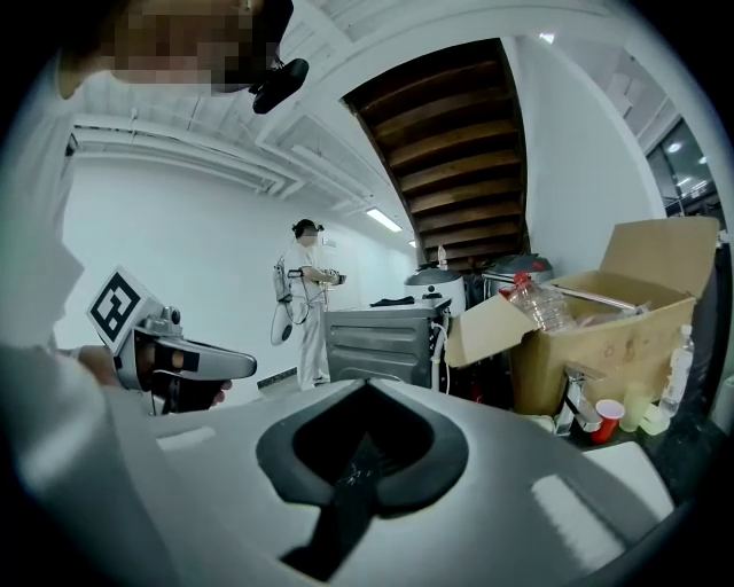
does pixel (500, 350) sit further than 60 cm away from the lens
nope
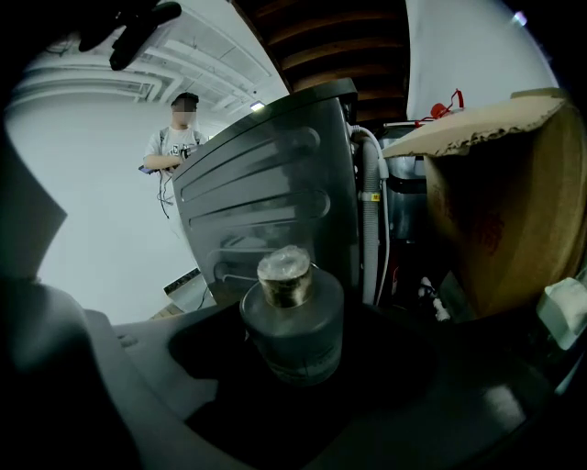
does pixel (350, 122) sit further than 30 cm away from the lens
nope
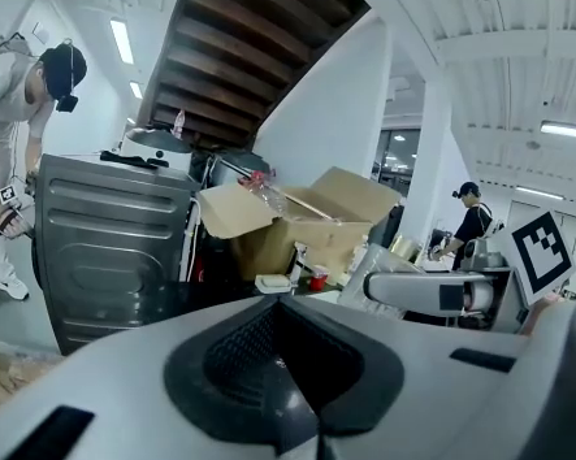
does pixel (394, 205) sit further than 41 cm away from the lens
yep
